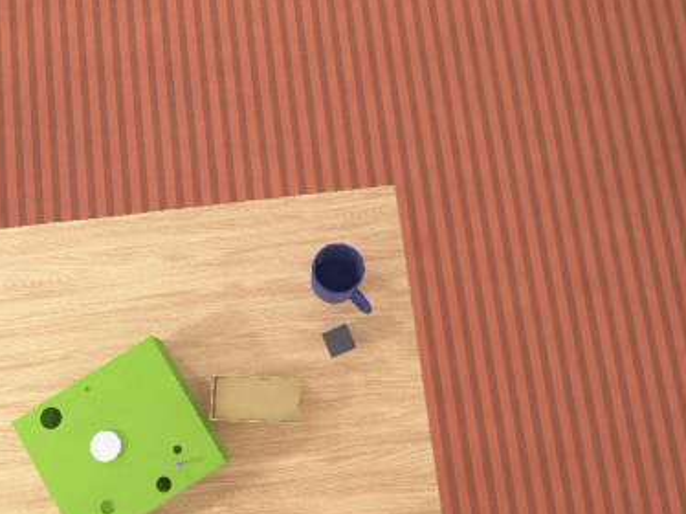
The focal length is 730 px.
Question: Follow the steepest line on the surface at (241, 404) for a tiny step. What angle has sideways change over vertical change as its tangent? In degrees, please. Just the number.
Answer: 90

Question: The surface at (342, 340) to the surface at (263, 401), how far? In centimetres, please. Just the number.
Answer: 14

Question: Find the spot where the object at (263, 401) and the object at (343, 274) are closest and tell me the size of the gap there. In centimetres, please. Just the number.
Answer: 12

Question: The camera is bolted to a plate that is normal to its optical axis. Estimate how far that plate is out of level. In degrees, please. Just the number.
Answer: 11

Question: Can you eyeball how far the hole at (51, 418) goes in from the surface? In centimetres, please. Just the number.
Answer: 5

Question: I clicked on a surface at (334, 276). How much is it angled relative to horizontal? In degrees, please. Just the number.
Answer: 0

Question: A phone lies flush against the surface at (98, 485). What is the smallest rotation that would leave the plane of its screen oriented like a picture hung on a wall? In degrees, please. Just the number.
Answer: 90

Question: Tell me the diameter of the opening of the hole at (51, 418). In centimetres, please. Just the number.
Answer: 3

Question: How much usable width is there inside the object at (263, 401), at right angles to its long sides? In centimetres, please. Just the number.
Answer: 6

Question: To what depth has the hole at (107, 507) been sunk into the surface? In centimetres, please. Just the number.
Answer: 1

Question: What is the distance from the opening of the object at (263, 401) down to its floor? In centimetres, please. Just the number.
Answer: 4

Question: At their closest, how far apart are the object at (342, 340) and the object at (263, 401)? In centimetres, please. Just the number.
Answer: 5

